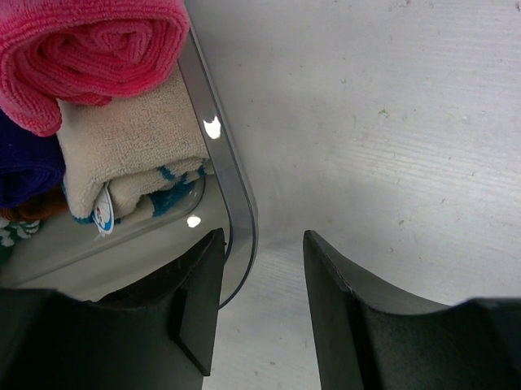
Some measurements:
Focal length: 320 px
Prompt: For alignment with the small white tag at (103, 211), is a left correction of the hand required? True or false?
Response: true

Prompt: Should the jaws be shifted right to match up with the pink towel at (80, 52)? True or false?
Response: false

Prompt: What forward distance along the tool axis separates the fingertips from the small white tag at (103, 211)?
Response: about 1.3 inches

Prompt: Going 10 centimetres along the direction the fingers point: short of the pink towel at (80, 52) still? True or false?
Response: false

